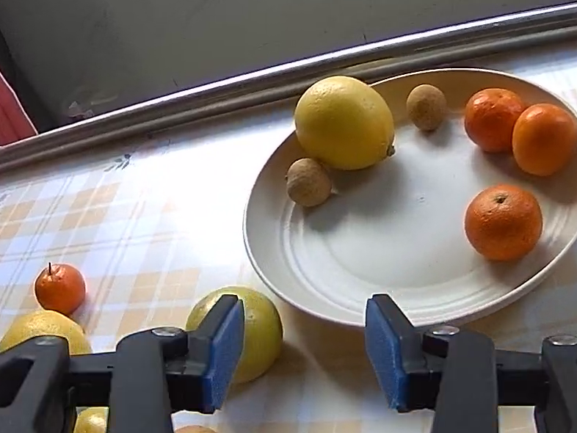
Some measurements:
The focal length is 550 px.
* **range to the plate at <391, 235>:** 29.1 cm
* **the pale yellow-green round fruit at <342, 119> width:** 5.9 cm
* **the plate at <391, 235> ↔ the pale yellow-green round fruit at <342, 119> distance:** 7.2 cm
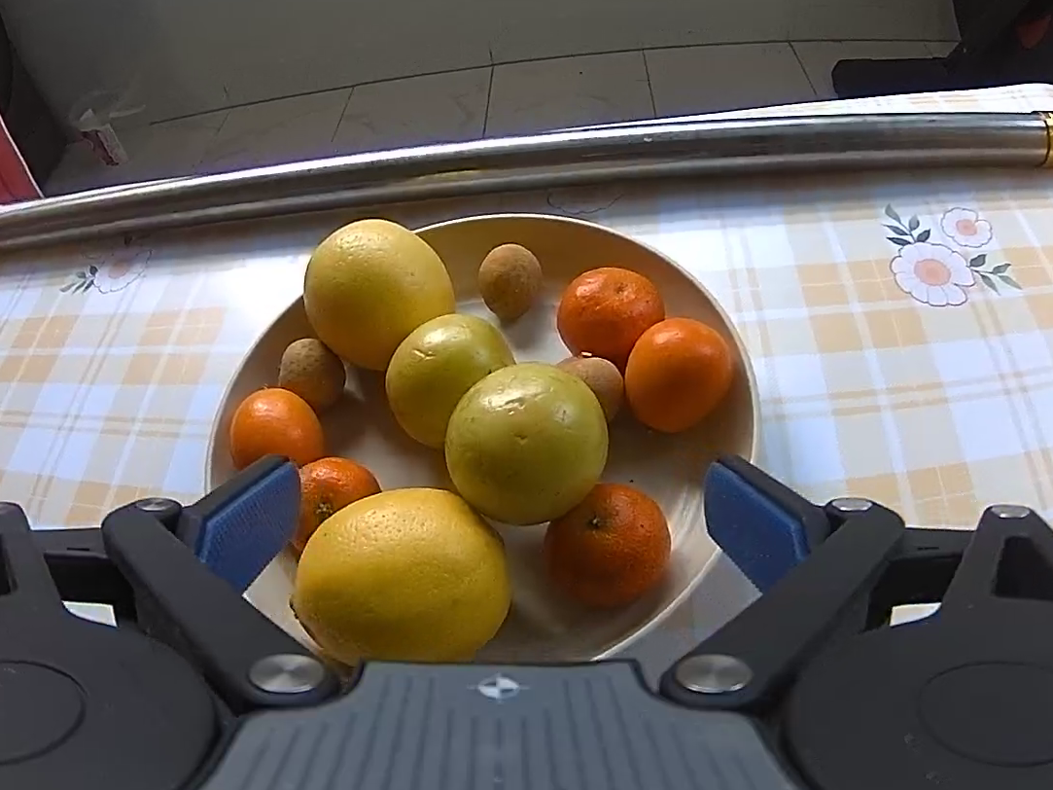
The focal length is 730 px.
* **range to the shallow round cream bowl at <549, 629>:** 20.6 cm
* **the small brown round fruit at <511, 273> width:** 2.7 cm
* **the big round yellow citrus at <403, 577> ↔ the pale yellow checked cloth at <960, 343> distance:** 22.8 cm
